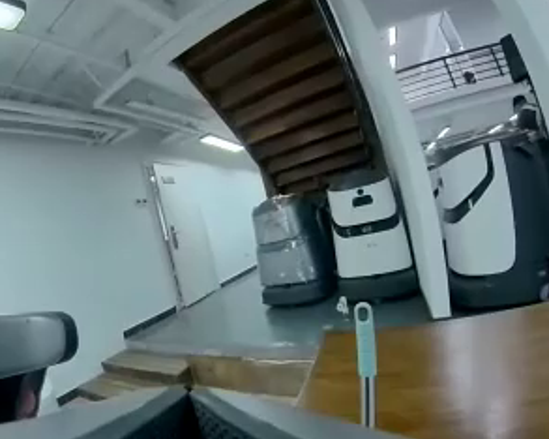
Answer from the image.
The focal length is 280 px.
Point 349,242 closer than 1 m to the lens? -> nope
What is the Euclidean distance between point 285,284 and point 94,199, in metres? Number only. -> 2.18
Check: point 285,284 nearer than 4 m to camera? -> yep
